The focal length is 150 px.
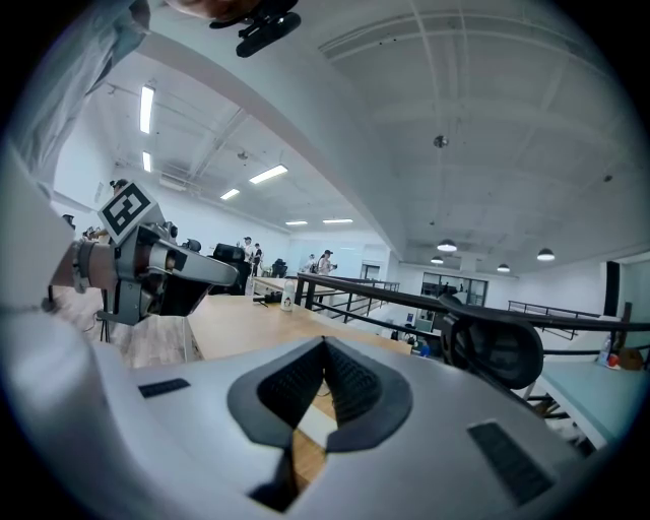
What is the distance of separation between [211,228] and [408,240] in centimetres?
748.8

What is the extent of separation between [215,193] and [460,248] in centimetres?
959.2

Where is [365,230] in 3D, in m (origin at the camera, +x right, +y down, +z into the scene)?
(1.422, -1.147, 5.691)

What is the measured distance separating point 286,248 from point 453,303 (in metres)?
6.058

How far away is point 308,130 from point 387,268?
4729 mm

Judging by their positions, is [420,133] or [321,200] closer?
[420,133]

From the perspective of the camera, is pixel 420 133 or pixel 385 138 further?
pixel 385 138

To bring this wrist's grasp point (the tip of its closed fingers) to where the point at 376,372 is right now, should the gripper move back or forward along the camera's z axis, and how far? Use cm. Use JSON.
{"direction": "back", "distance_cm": 4.4}

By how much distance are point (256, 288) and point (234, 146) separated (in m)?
3.397

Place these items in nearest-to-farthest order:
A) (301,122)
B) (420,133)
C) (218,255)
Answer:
(301,122) → (218,255) → (420,133)

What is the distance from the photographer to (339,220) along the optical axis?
5525 mm

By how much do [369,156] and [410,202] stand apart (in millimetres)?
2425

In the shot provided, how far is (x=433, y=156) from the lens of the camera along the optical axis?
7.548ft

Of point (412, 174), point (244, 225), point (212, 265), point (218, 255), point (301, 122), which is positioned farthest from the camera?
point (244, 225)

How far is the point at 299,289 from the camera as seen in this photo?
143.3cm

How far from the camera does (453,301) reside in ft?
1.092

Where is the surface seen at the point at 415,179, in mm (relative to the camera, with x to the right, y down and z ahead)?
(2062, -1897, 3042)

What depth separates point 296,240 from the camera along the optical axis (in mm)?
6066

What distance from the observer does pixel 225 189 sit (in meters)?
4.785

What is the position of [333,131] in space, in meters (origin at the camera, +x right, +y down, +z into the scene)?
(0.063, -1.484, 1.449)

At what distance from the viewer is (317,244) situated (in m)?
5.806

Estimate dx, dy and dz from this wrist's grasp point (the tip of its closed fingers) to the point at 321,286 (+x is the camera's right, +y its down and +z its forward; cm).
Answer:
(-10.4, 39.5, 237.1)

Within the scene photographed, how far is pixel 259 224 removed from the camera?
5.997 m

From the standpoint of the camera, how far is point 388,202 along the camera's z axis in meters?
3.288

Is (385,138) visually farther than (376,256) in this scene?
No

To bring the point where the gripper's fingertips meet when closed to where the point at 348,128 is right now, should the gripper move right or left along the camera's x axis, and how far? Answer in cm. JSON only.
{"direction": "right", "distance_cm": 29.0}

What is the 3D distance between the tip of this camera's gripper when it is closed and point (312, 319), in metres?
0.920
